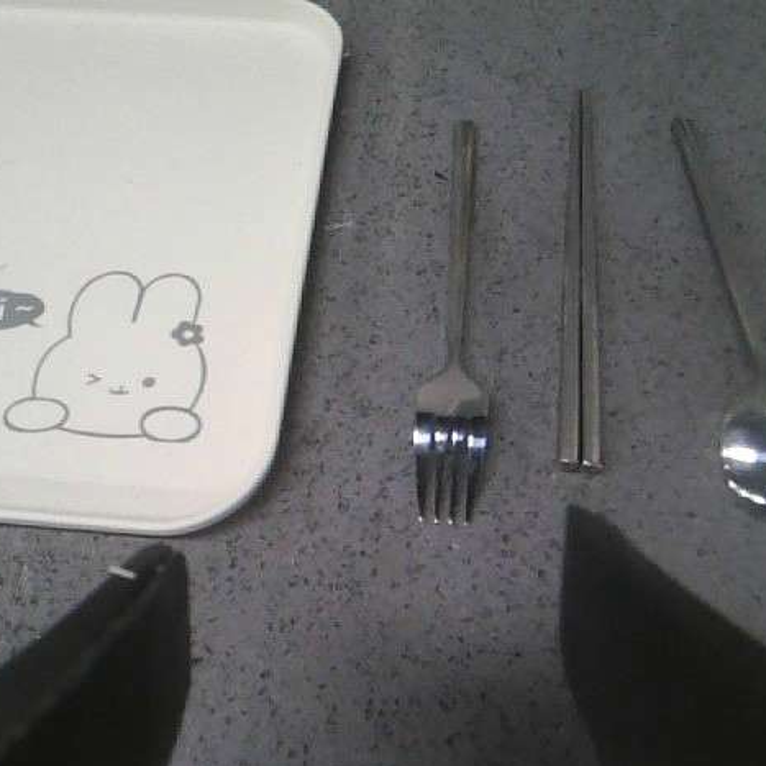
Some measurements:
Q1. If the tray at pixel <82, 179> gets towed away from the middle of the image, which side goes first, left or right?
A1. left

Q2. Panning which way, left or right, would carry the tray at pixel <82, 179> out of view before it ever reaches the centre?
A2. right

